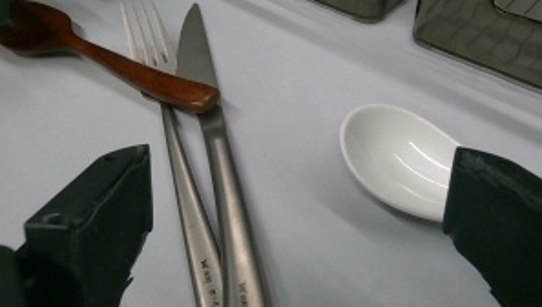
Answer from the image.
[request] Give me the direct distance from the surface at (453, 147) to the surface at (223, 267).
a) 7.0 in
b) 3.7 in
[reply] b
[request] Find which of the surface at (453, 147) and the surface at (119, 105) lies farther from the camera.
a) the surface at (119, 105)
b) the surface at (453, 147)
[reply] a
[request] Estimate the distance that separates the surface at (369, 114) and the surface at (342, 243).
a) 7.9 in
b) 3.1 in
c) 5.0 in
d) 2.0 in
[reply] d
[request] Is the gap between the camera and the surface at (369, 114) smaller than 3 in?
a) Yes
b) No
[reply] b
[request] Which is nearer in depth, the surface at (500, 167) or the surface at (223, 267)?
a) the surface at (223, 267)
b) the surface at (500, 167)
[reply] b
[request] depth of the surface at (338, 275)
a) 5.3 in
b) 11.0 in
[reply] a
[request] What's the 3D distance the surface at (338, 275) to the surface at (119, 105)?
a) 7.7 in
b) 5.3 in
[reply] b
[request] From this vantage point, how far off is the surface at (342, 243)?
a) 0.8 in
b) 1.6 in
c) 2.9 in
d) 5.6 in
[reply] d
